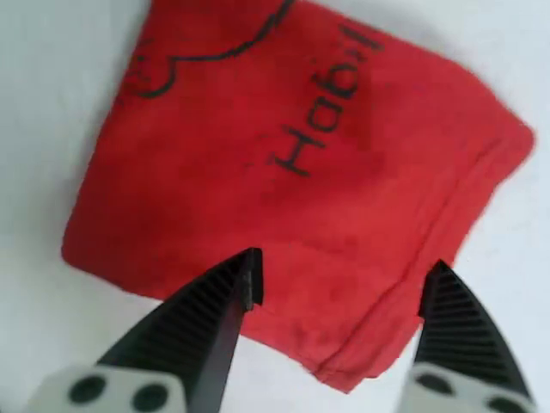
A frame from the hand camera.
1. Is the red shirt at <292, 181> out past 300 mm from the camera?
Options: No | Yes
No
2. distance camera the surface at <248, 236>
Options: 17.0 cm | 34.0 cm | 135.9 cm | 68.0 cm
17.0 cm
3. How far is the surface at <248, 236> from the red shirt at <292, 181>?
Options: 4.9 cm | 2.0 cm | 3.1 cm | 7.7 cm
3.1 cm
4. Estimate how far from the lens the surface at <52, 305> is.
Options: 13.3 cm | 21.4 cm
21.4 cm
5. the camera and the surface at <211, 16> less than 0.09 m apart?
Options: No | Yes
No
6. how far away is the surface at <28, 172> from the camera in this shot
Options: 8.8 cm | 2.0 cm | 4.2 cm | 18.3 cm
18.3 cm
